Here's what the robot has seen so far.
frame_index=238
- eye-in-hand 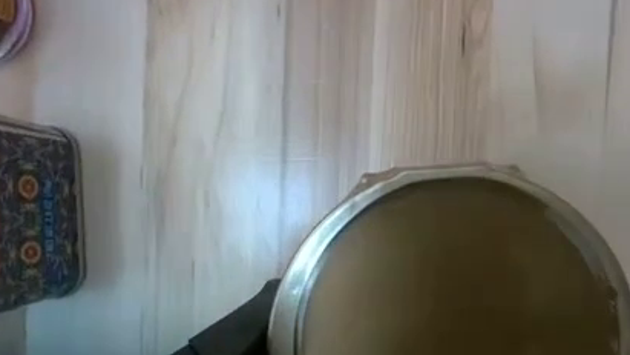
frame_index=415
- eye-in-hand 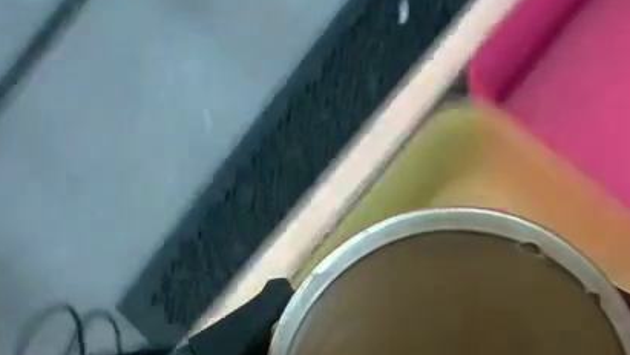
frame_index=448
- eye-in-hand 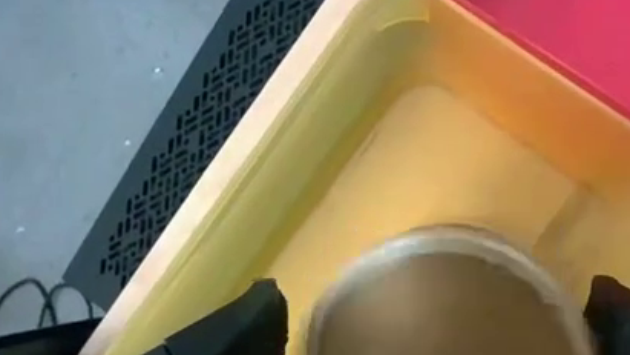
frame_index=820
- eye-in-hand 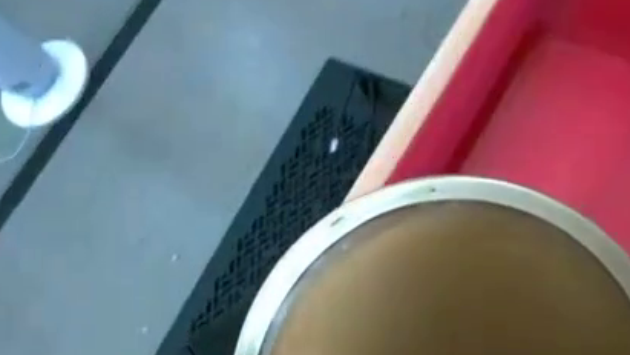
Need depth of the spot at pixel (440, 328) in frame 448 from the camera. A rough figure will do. around 10 cm
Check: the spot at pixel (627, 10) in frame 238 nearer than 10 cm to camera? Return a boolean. false
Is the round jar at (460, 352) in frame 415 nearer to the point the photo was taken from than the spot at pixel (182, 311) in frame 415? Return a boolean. true
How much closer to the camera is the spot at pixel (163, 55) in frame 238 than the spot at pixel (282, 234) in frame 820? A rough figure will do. 37 cm
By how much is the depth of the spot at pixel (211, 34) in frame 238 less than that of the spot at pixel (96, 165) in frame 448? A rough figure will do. 110 cm
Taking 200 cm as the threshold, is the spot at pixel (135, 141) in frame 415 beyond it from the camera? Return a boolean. false
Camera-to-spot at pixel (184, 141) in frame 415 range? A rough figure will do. around 137 cm
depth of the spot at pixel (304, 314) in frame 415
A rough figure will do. around 8 cm
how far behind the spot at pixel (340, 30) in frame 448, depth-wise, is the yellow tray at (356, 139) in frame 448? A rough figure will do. around 4 cm
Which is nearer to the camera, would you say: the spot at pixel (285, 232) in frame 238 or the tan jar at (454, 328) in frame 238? the tan jar at (454, 328) in frame 238
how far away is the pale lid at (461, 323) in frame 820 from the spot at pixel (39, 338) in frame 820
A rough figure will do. around 157 cm
